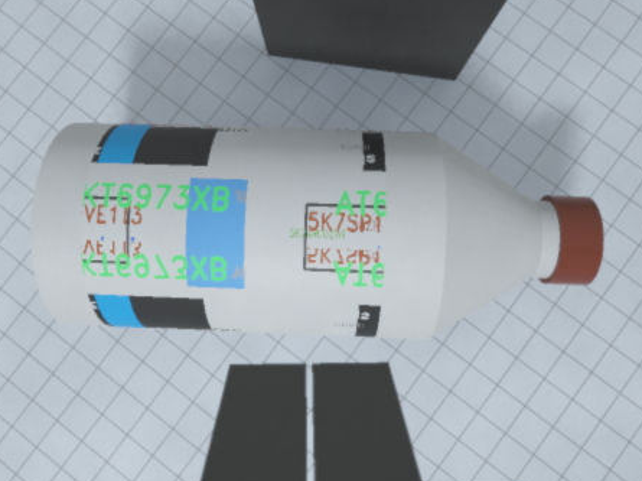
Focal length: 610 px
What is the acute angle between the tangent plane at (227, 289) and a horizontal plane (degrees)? 36 degrees
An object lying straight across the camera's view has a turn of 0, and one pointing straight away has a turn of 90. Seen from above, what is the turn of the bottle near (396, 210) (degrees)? 2 degrees
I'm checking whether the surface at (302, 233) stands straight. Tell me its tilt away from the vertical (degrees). 83 degrees
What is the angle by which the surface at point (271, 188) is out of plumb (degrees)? 75 degrees
